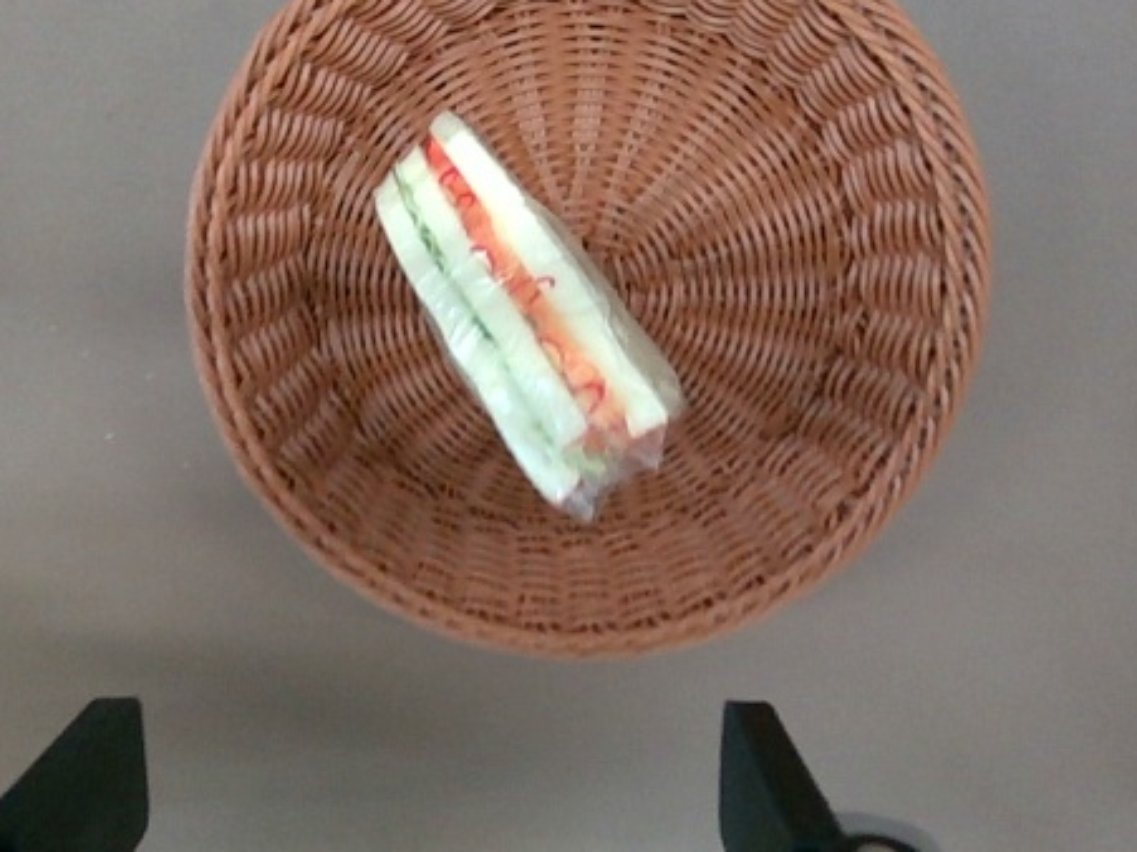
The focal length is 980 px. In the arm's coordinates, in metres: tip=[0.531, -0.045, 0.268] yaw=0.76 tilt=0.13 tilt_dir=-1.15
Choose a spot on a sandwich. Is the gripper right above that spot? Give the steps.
Sandwich: at (520, 326)
Spot straight below the gripper: (493, 427)
Error right in the picture: about 0.008 m
Error up in the picture: about 0.029 m
Picture right, in the arm's axes = (cos(yaw), sin(yaw)) = (cos(0.76), sin(0.76)) = (0.725, 0.689)
Picture up, in the arm's axes = (-sin(yaw), cos(yaw)) = (-0.689, 0.725)
Move = error right * picture right + error up * picture up = 0.008 * (0.725, 0.689) + 0.029 * (-0.689, 0.725) = (-0.014, 0.027) m
New position = tip + move = (0.531, -0.045) + (-0.014, 0.027) = (0.517, -0.018) m
Length of the move = sqrt((-0.014)^2 + 0.027^2) = 0.030 m
Lined up (within 0.02 m)? 0.030 >= 0.02, so no
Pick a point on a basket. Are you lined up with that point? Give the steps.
Basket: at (808, 86)
Spot straight below the gripper: (493, 427)
Error right in the picture: about 0.113 m
Error up in the picture: about 0.103 m
Picture right, in the arm's axes = (cos(yaw), sin(yaw)) = (cos(0.76), sin(0.76)) = (0.725, 0.689)
Picture up, in the arm's axes = (-sin(yaw), cos(yaw)) = (-0.689, 0.725)
Move = error right * picture right + error up * picture up = 0.113 * (0.725, 0.689) + 0.103 * (-0.689, 0.725) = (0.011, 0.153) m
New position = tip + move = (0.531, -0.045) + (0.011, 0.153) = (0.542, 0.108) m
Length of the move = sqrt(0.011^2 + 0.153^2) = 0.153 m
Lined up (within 0.02 m)? 0.153 >= 0.02, so no
